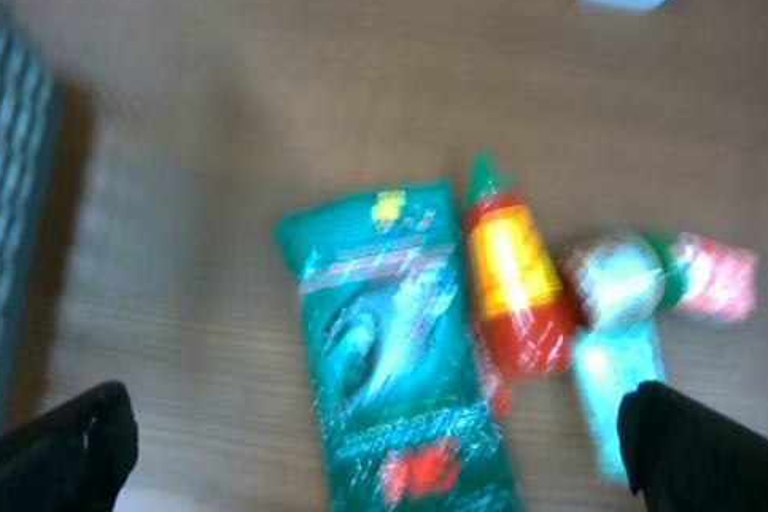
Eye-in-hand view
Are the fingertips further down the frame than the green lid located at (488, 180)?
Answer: Yes.
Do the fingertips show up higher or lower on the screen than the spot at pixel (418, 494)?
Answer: Higher.
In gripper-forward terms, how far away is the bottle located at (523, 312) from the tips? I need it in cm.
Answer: 24.2 cm.
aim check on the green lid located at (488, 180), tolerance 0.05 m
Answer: No.
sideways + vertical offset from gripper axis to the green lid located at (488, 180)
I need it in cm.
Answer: Right by 8.4 cm; down by 8.0 cm.
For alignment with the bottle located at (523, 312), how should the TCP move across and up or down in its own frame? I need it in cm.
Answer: Right by 10.1 cm; down by 15.1 cm.
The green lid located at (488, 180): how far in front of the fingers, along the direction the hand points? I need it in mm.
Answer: 325 mm.
